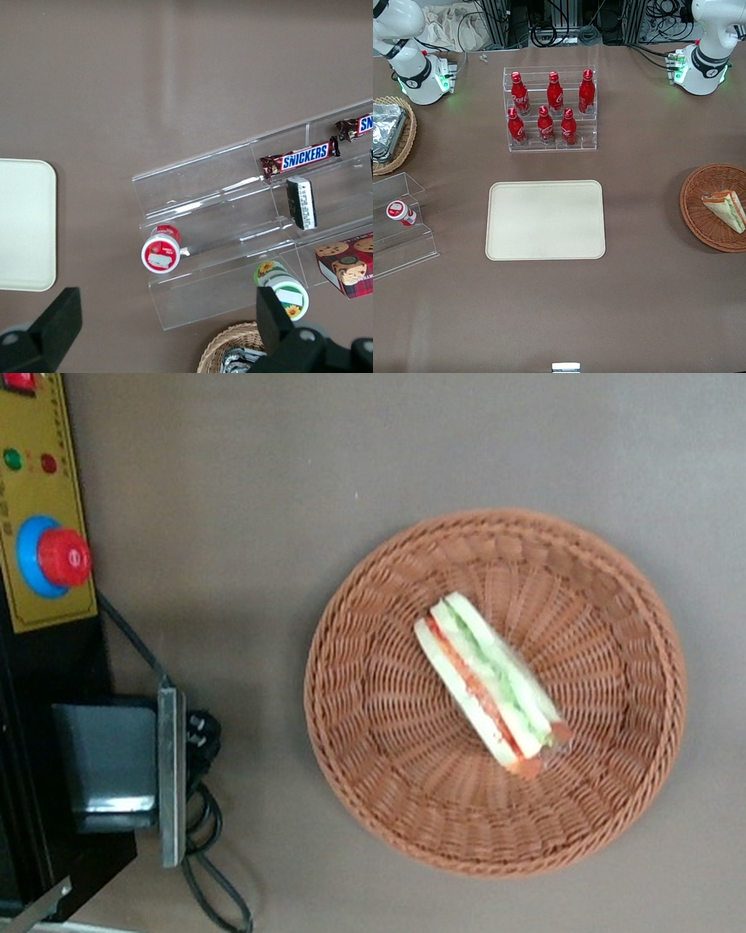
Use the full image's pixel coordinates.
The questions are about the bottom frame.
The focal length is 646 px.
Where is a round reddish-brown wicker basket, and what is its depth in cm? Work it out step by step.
Location: (364, 759)
Endpoints: (304, 692), (686, 692)
Size in pixels = 686 - 304 = 382 px
Real size ~ 29.1 cm
Distance from the camera = focal length * real size / size in pixels = 646 * 29.1 / 382 = 49.2 cm
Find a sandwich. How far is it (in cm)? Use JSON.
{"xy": [487, 680], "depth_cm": 45.1}
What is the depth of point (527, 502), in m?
0.500
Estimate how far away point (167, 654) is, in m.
0.557
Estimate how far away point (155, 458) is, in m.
0.508
